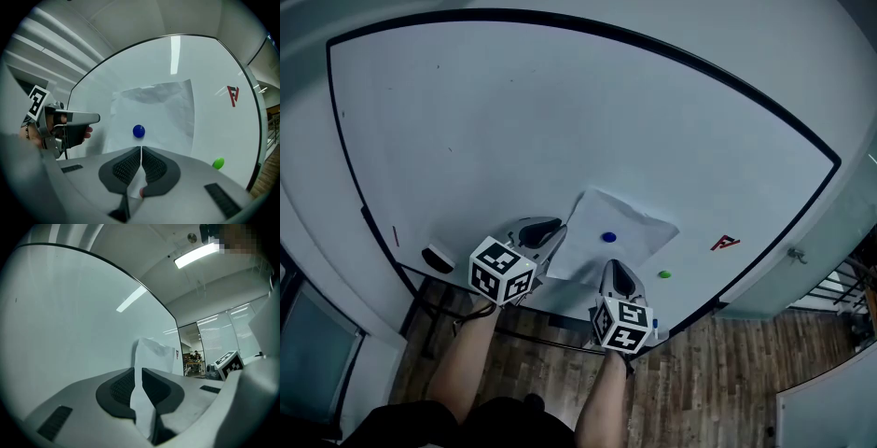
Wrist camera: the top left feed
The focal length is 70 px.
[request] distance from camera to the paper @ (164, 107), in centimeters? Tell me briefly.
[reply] The distance between the lens and the paper @ (164, 107) is 14.1 cm.
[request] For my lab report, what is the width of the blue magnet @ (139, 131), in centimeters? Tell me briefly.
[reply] The real-world width of the blue magnet @ (139, 131) is close to 2.7 cm.
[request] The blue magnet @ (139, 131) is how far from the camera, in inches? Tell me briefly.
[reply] The distance between the lens and the blue magnet @ (139, 131) is 5.5 in.
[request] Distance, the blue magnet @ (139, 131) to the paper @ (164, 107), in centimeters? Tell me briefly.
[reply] Straight-line distance, the blue magnet @ (139, 131) to the paper @ (164, 107): 7.7 cm.
